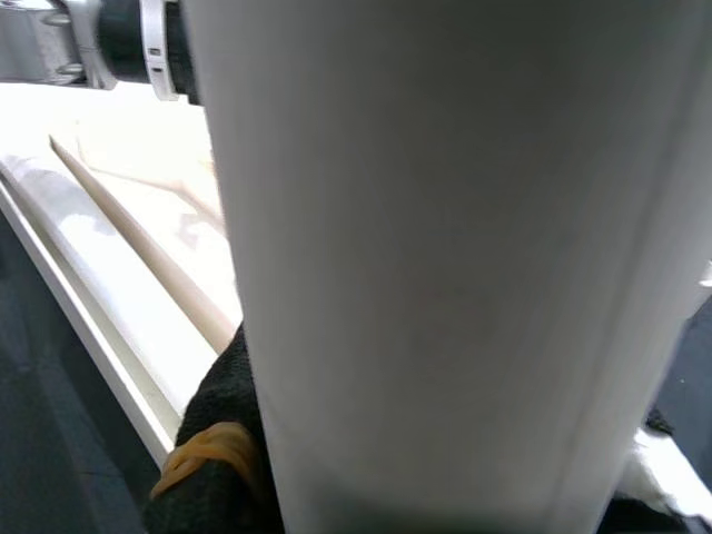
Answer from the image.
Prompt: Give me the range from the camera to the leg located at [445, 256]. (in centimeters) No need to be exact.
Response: About 4 cm from the camera.

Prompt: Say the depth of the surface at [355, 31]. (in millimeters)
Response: Somewhere near 39 mm.

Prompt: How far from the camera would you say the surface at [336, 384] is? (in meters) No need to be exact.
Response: 0.06 m or so.

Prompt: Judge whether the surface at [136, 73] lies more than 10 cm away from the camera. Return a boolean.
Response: True

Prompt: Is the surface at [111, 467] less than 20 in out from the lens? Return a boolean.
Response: True

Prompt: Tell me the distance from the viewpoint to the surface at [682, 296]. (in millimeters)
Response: I'd estimate 50 mm.

